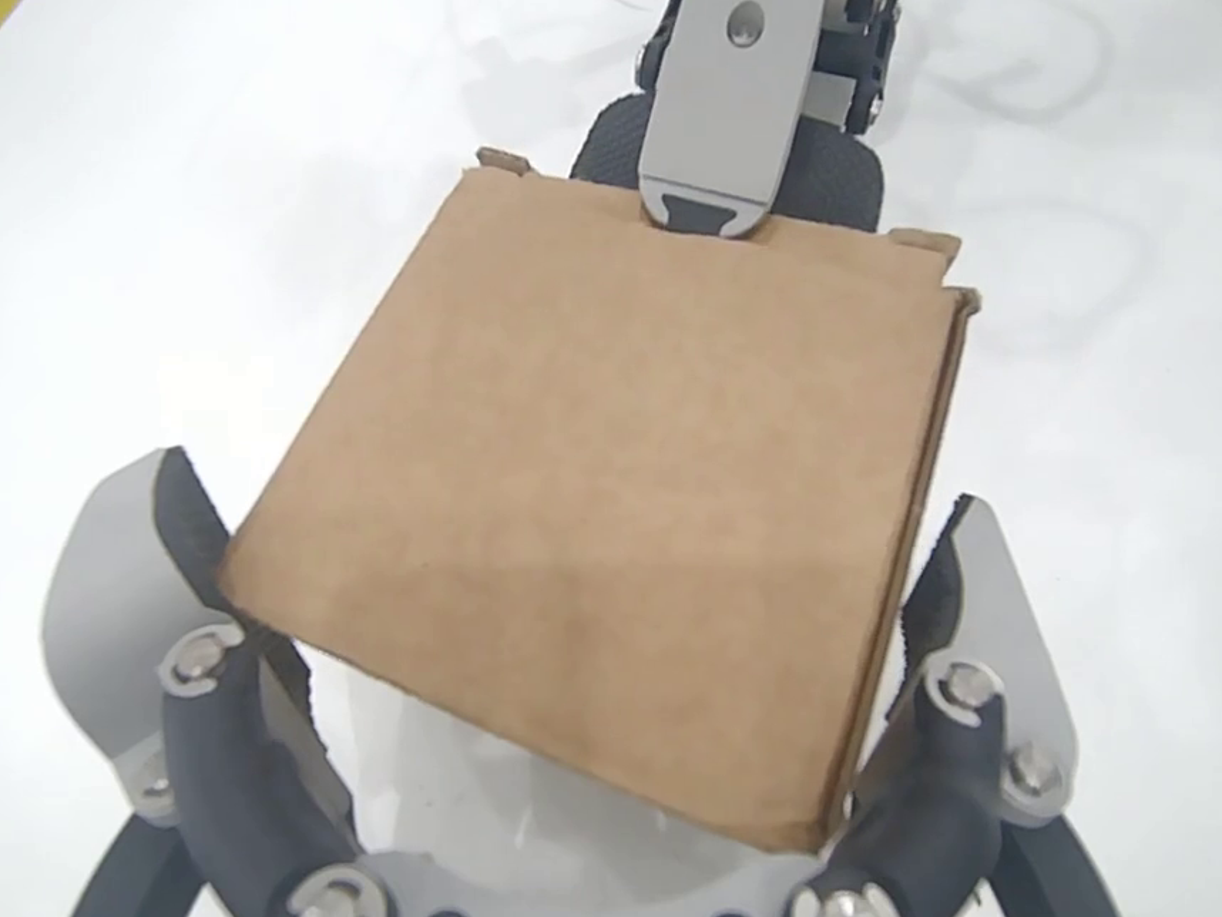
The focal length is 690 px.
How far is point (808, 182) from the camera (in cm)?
11.8
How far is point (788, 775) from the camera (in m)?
0.075
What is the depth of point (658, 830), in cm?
14.1
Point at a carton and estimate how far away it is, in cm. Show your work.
Location: (611, 533)
Endpoints: (319, 398), (909, 556)
Span in the image = sqrt((909 - 319)^2 + (556 - 398)^2) = 611 px
Real span ≈ 8.3 cm
Depth = focal length * real span / span in the image = 690 * 8.3 / 611 = 9.4 cm
